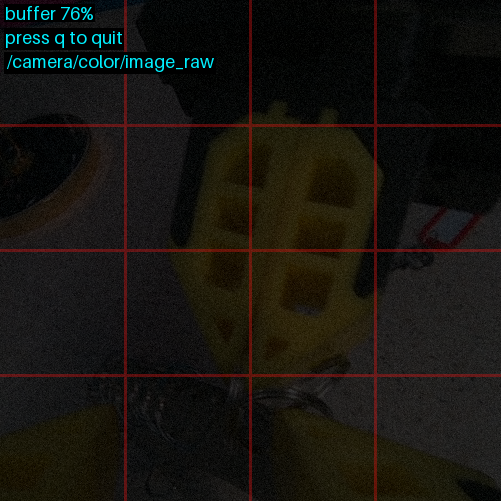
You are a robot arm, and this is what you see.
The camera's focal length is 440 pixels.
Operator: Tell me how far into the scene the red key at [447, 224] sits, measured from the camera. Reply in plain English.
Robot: The camera sees the red key at [447, 224] at a depth of 26.8 centimeters.
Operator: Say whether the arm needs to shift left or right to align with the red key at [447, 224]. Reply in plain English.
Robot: Relative to the end effector, the red key at [447, 224] falls on the right.
